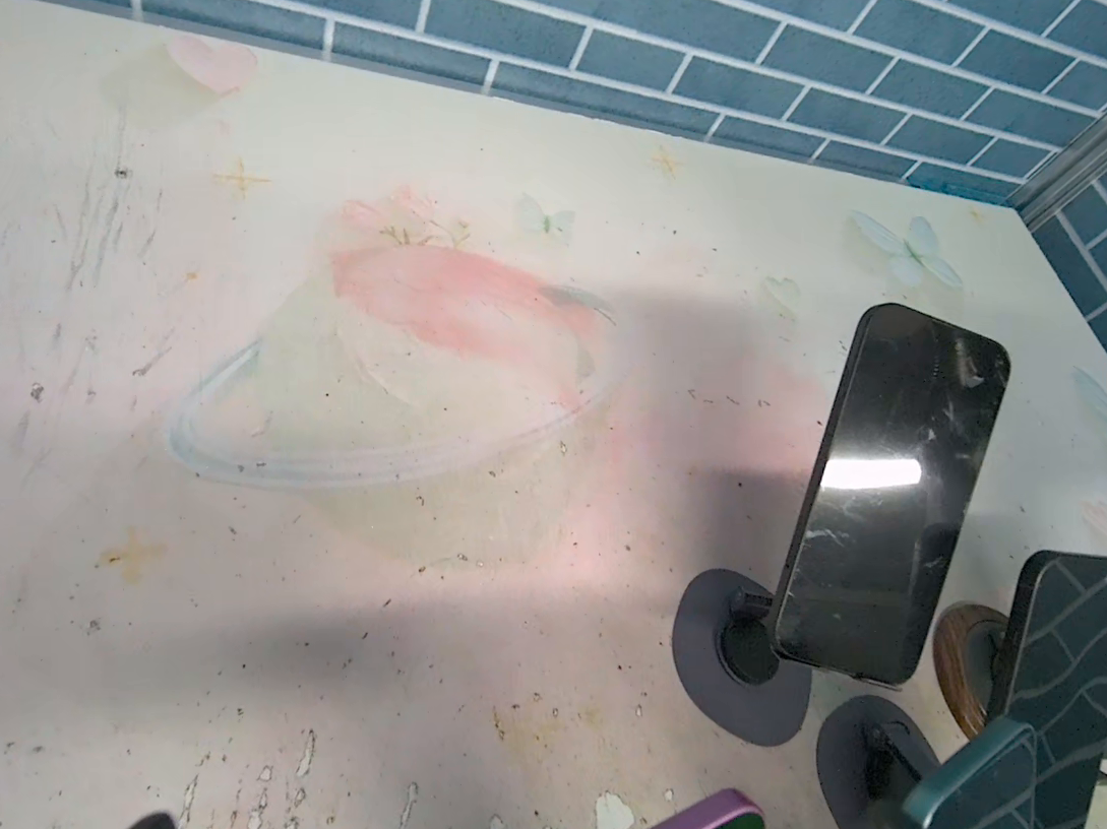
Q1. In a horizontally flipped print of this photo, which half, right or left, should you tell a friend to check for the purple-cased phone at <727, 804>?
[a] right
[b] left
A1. b

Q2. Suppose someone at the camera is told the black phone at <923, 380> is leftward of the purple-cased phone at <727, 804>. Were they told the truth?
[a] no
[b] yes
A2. a

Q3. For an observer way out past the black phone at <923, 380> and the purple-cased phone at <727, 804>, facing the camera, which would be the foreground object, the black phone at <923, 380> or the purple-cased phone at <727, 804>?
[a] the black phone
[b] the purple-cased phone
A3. a

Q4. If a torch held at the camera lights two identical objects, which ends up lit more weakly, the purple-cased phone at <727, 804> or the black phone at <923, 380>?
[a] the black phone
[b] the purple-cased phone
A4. a

